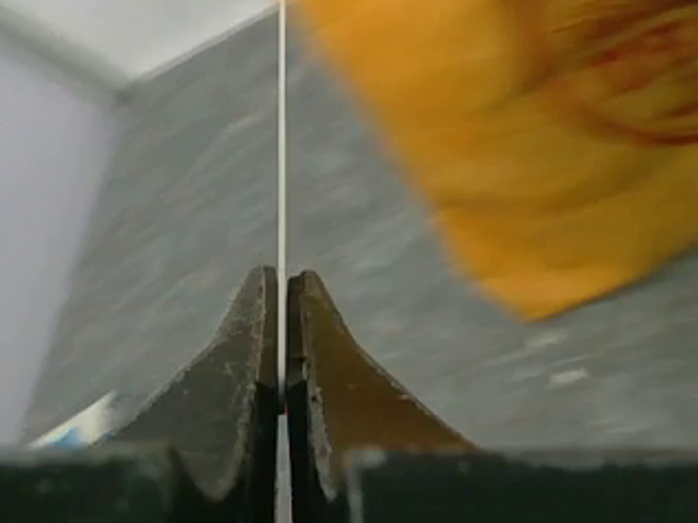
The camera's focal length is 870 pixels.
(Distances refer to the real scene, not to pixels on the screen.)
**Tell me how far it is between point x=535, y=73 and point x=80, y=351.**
Measured point to point, point x=535, y=73 and point x=80, y=351 are 60.1cm apart.

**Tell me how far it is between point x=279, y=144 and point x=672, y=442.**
Measured point to point, point x=279, y=144 and point x=672, y=442 are 40.0cm apart.

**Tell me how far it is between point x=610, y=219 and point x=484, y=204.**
Measured point to point, point x=610, y=219 and point x=484, y=204 are 5.3cm apart.

